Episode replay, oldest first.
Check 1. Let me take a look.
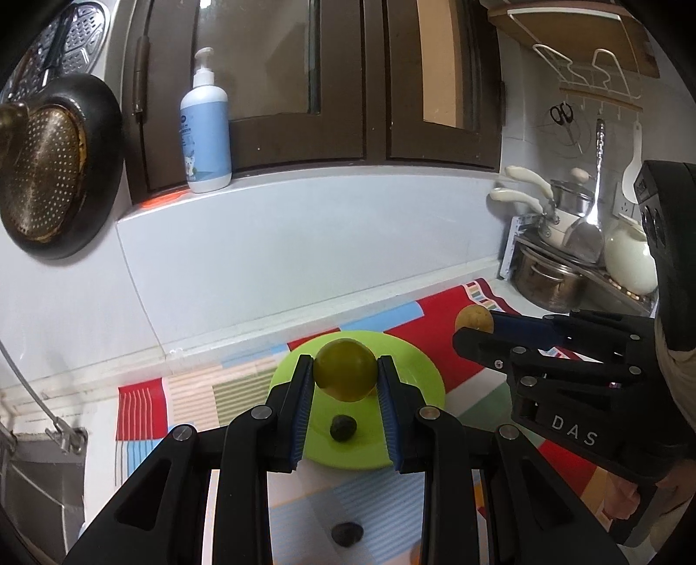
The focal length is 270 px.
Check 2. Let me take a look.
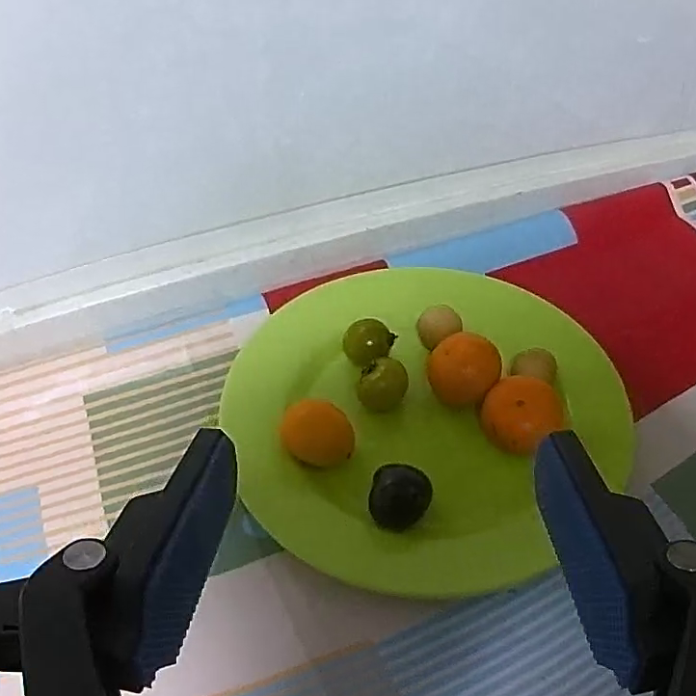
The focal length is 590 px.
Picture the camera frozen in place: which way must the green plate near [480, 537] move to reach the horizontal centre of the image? Left
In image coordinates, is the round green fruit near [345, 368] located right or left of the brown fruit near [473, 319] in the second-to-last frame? Left
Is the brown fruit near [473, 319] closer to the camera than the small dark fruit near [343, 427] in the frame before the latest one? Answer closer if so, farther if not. Closer
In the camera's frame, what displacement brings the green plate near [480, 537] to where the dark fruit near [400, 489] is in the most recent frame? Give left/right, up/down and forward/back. Left 3.7 centimetres, up 2.5 centimetres and back 0.1 centimetres
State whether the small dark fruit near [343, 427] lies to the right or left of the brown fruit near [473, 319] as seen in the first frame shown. Left
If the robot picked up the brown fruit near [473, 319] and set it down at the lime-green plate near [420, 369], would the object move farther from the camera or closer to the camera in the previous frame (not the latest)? Farther
